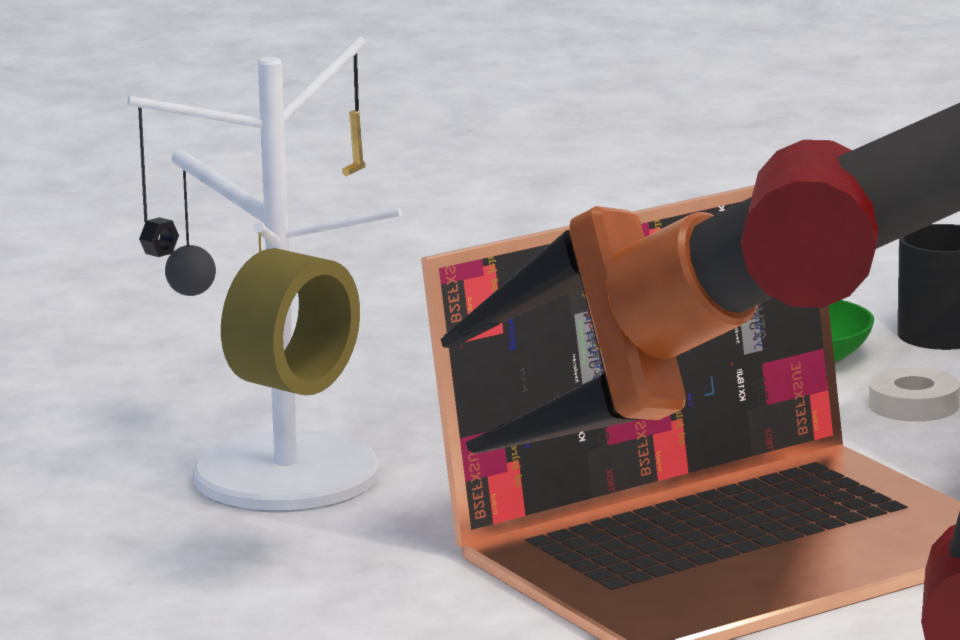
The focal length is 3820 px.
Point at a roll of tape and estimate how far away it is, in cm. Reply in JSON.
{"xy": [914, 394], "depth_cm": 300.7}
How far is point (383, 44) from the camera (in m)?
4.11
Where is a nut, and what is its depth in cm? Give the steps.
Location: (152, 237)
Opposite edges: (152, 255), (165, 219)
Span in the image = sqrt((165 - 152)^2 + (255 - 219)^2) = 38 px
Real span ≈ 2.8 cm
Distance = focal length * real span / span in the image = 3820 * 2.8 / 38 = 281.5 cm
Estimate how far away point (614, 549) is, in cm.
273.9
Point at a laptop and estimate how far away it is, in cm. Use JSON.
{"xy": [678, 488], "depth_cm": 284.9}
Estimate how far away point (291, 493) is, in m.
2.85
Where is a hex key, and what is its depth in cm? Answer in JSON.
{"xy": [355, 145], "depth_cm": 290.8}
